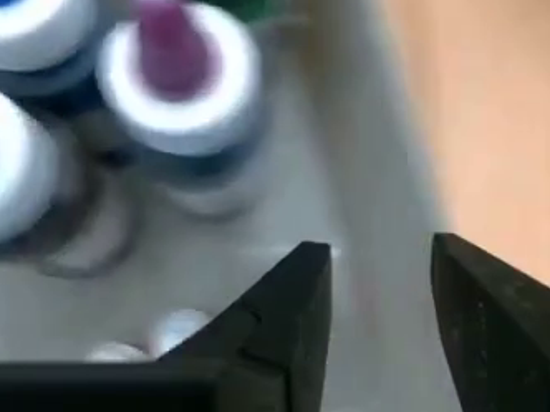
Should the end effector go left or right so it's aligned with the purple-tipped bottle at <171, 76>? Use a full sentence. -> In this image, the purple-tipped bottle at <171, 76> sits on the gripper's left.
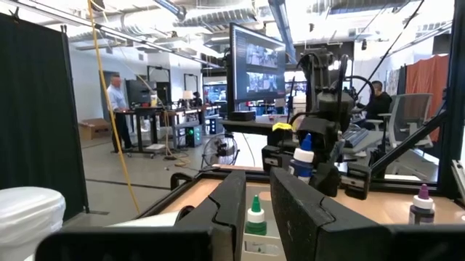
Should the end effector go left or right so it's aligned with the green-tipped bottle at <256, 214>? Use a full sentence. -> In this image, the green-tipped bottle at <256, 214> sits on the gripper's right.
